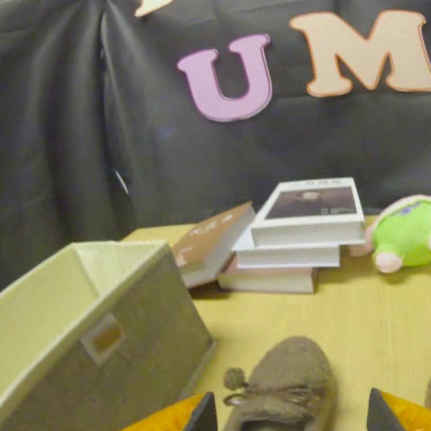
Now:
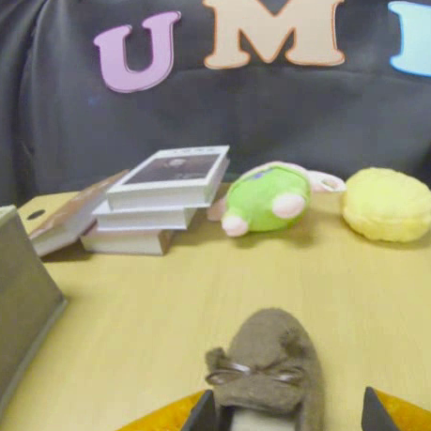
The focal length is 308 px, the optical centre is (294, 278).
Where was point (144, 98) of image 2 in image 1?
[245, 126]
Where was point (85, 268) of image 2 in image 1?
[230, 307]
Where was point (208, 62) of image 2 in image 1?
[311, 89]
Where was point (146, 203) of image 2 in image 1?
[295, 239]
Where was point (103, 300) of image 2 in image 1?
[255, 341]
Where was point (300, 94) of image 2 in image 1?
[406, 121]
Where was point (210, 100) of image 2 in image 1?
[318, 129]
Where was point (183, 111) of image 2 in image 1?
[290, 140]
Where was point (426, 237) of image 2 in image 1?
out of view
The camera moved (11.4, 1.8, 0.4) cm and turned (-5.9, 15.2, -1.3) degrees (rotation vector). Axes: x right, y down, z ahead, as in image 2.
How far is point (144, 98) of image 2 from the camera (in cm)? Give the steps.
In image 1: (245, 126)
Lens distortion: too large to triangulate
Depth ≈ 65.2 cm
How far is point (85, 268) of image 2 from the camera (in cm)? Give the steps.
In image 1: (230, 307)
Lens distortion: too large to triangulate
Depth ≈ 42.3 cm
